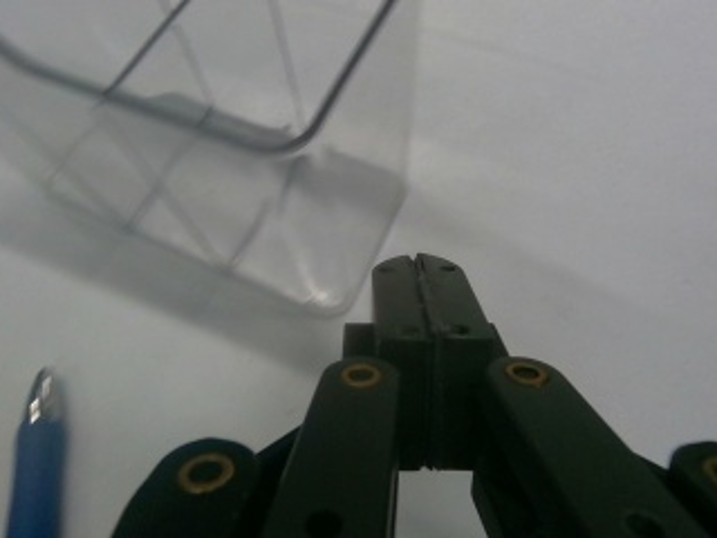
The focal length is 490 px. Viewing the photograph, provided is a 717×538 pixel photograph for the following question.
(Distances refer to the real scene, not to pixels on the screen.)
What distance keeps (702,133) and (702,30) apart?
5.5 cm

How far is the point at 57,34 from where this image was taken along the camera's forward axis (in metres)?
0.210

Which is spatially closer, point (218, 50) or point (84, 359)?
point (84, 359)

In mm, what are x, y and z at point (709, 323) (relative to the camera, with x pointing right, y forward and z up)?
(108, 147, -17)

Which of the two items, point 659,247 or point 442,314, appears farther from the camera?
point 659,247

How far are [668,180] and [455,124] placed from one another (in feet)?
0.255

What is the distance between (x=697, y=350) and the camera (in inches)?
5.67

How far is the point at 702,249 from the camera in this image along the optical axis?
157 millimetres

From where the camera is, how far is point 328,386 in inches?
2.71

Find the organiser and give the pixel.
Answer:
(234, 169)

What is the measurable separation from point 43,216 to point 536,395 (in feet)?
0.602

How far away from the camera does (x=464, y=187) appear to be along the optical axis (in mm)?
172

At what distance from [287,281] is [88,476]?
0.265ft

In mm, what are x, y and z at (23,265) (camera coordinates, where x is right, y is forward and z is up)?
(-117, 171, 1)

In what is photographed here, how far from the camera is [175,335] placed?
15.7cm

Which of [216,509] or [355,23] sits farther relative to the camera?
[355,23]

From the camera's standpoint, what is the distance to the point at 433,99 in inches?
7.47

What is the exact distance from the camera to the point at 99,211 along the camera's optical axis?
0.178 meters
